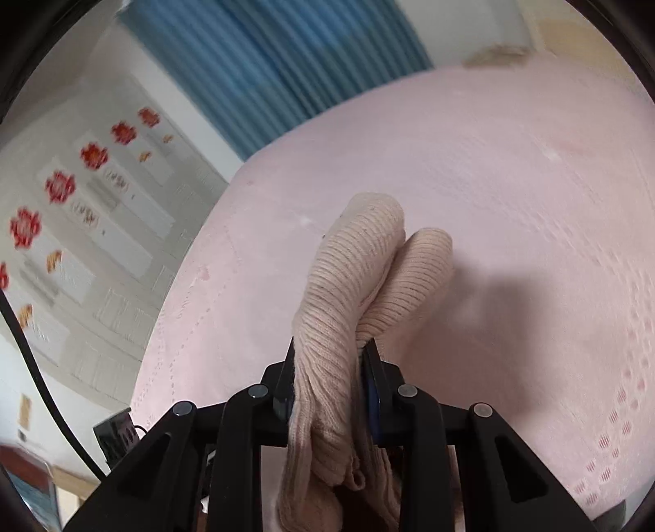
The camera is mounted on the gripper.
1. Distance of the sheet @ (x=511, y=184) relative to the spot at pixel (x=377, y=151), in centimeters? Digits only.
36.9
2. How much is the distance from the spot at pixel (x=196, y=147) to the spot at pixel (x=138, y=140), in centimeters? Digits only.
68.5
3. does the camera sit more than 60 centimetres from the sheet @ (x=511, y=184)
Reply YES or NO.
NO
